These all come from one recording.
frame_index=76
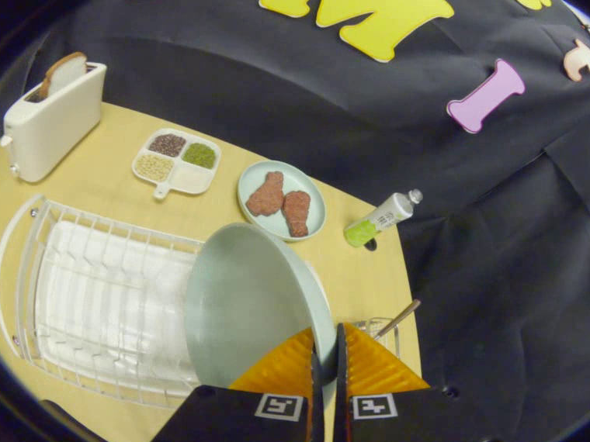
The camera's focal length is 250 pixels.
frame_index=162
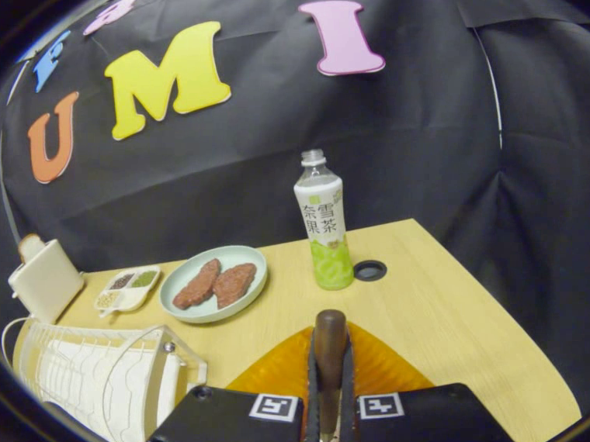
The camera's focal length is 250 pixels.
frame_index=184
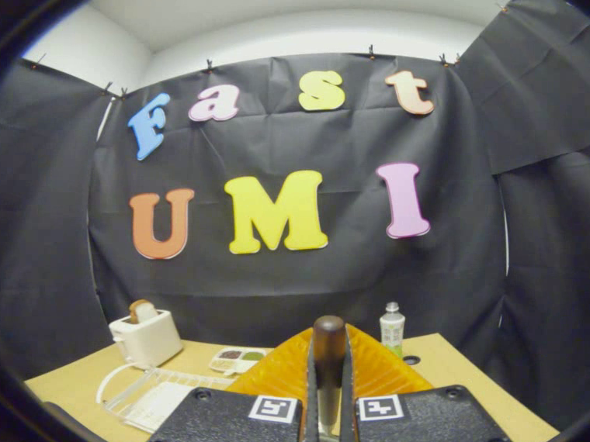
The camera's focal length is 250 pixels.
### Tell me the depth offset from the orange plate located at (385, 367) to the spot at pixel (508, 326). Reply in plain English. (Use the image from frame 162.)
From the viewpoint, the spot at pixel (508, 326) is farther than the orange plate located at (385, 367) by approximately 9.2 cm.

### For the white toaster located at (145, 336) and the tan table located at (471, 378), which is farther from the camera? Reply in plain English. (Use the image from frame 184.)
Between the tan table located at (471, 378) and the white toaster located at (145, 336), the one that lies farther from the camera is the white toaster.

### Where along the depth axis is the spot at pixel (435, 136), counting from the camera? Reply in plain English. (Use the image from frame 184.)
From where the picture was taken, the spot at pixel (435, 136) is about 80.2 cm away.

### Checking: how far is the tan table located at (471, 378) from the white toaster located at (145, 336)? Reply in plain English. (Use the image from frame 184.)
The estimated distance from the white toaster located at (145, 336) to the tan table located at (471, 378) is 81.1 cm.

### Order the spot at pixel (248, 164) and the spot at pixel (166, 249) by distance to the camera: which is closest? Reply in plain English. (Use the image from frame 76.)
Comparing the spot at pixel (248, 164) and the spot at pixel (166, 249), the smaller distance from the camera belongs to the spot at pixel (166, 249).

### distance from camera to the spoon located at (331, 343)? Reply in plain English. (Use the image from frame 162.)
Looking through the camera, the spoon located at (331, 343) is about 10.1 cm away.

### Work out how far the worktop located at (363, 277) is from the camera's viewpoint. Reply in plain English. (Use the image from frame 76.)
The worktop located at (363, 277) lies at roughly 54.5 cm from the camera.

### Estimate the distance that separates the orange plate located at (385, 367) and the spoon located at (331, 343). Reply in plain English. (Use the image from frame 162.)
The actual distance between the orange plate located at (385, 367) and the spoon located at (331, 343) is close to 2.8 cm.

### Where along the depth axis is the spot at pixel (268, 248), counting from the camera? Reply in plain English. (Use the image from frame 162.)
The spot at pixel (268, 248) sits 51.0 cm from the camera.

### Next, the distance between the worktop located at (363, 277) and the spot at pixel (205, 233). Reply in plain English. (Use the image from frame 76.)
Taking depth into account, the worktop located at (363, 277) and the spot at pixel (205, 233) are 36.0 cm apart.

